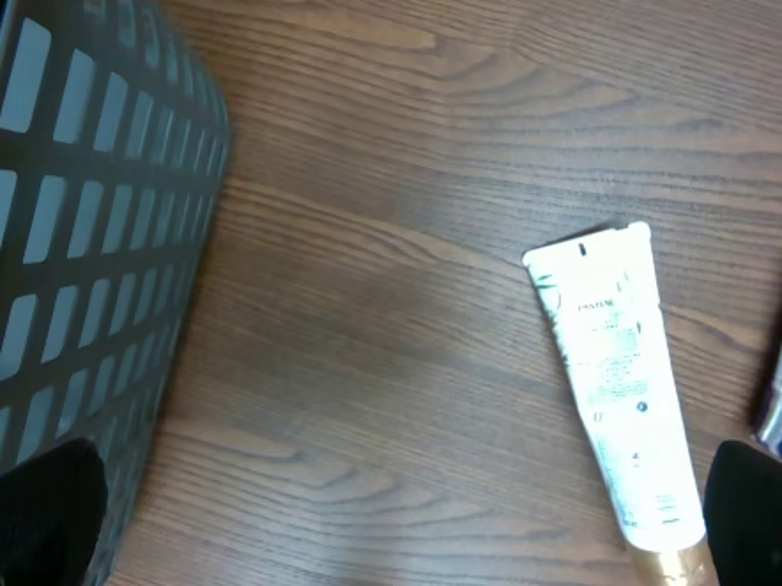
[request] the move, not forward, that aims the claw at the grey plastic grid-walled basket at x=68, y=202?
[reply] 10.0cm to the left and 1.3cm up.
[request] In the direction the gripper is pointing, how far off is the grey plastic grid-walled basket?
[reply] ~9.6cm.
